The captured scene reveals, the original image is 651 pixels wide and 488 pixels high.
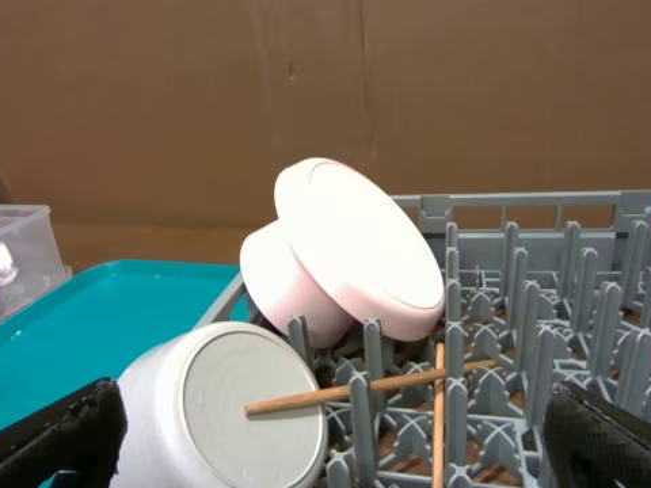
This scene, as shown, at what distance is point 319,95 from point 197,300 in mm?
309

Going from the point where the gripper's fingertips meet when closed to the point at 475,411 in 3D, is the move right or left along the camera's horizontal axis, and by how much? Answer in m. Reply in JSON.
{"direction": "right", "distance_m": 0.106}

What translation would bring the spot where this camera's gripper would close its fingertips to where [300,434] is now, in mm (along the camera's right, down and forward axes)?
(-14, 64, 133)

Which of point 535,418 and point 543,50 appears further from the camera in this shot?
point 543,50

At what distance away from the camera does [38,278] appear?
56.5 cm

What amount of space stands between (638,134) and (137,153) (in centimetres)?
71.8

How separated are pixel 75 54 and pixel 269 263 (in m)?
0.601

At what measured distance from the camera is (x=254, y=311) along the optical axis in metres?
0.343

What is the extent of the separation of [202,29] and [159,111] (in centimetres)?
15.4

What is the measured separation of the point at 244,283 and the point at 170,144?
45.6cm

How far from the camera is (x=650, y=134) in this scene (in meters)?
0.485

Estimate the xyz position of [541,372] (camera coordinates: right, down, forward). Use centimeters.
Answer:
(13.9, 8.2, 27.8)

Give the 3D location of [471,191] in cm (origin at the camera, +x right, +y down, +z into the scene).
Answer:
(19.4, -6.9, 58.1)

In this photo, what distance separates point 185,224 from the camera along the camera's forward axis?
2.541ft

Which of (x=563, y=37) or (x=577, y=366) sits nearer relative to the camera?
(x=577, y=366)

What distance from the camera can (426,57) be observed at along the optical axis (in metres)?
0.529

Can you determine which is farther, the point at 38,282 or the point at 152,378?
the point at 38,282

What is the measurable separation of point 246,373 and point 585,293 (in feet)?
0.940

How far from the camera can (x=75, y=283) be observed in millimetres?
572

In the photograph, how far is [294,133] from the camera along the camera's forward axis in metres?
0.626

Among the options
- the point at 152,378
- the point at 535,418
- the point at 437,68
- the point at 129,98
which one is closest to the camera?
the point at 152,378

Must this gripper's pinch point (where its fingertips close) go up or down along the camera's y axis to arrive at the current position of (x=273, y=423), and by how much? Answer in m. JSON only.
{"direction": "down", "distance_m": 0.056}

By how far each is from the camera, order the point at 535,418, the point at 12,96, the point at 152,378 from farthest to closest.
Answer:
the point at 12,96 → the point at 535,418 → the point at 152,378

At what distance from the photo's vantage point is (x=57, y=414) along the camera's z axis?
0.076 m

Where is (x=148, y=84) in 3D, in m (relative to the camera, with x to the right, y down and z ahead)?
(-0.271, -0.244, 0.674)

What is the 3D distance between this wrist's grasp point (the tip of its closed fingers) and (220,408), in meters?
0.130

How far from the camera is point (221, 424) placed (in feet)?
0.664
